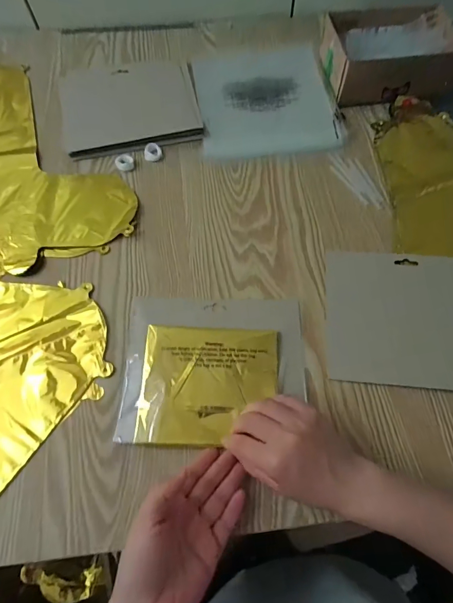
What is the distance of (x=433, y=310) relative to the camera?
1.706 ft

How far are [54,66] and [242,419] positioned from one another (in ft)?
2.171

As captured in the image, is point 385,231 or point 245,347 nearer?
point 245,347

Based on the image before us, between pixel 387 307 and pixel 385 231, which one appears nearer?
pixel 385 231

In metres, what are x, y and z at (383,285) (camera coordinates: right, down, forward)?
(0.252, -0.025, 0.592)

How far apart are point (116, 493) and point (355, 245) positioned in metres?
0.389

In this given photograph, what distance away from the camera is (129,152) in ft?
1.764

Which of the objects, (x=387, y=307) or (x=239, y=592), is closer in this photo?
(x=239, y=592)

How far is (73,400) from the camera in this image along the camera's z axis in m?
0.388

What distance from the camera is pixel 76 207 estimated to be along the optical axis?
499mm

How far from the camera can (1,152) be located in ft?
1.792

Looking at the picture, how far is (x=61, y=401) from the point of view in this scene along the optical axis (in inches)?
15.21

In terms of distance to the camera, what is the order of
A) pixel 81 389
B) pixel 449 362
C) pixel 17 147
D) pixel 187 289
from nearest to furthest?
1. pixel 81 389
2. pixel 187 289
3. pixel 449 362
4. pixel 17 147

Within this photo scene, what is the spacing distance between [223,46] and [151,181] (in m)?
0.333

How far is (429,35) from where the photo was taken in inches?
22.09

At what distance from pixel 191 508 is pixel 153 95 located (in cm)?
57.3

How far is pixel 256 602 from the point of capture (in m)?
0.354

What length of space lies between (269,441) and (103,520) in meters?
0.174

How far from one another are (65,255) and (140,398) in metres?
0.212

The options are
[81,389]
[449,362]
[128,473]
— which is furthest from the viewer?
[449,362]

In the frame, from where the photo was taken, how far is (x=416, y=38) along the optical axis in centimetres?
56.3

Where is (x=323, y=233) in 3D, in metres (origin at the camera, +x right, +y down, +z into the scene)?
(0.127, -0.089, 0.478)

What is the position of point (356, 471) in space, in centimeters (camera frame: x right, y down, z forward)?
(10.7, 14.1, 30.4)
